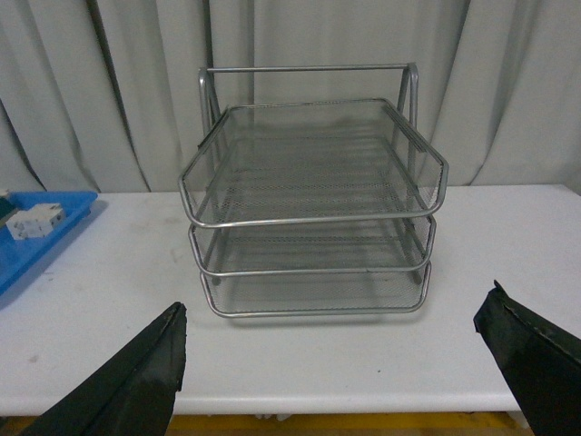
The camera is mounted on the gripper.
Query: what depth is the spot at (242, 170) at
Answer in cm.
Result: ~66.8 cm
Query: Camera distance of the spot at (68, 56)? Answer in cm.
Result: ~59.1 cm
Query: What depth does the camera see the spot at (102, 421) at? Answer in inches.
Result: ~2.5 in
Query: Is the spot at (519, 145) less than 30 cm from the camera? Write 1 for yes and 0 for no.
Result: 0
